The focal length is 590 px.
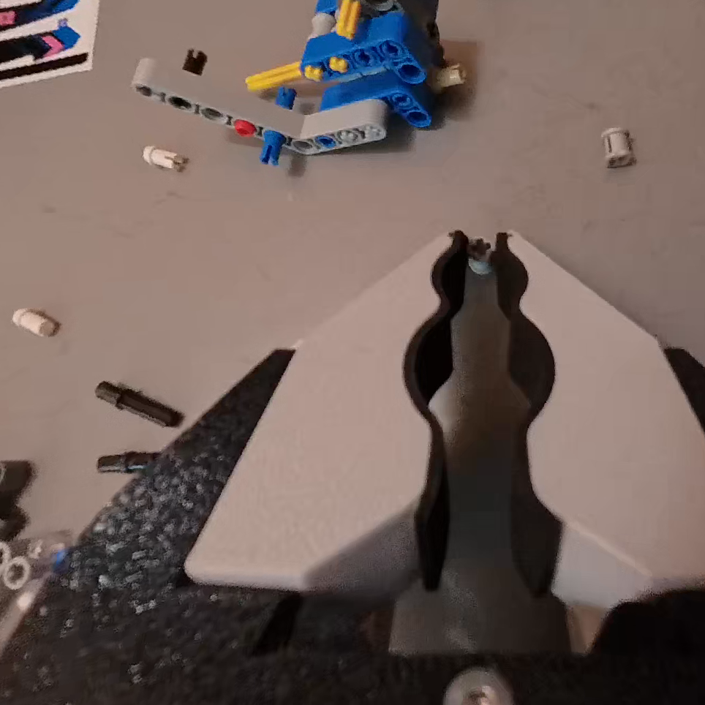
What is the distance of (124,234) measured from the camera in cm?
19.3

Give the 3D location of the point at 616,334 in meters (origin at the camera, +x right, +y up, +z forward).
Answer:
(0.045, 0.003, 0.092)

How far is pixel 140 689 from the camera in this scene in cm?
6.3

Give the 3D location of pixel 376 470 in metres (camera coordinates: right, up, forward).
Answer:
(0.004, -0.015, 0.079)

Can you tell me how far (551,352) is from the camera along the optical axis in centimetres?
9.2

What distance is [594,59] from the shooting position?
145 millimetres

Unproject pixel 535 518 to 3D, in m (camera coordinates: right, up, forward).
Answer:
(0.023, -0.020, 0.071)

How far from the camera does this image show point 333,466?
8.0 cm

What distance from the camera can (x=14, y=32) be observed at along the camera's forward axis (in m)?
0.226

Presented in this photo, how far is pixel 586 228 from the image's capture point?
0.456 ft

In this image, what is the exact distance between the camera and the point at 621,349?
90 millimetres

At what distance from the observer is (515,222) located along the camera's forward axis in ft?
0.481
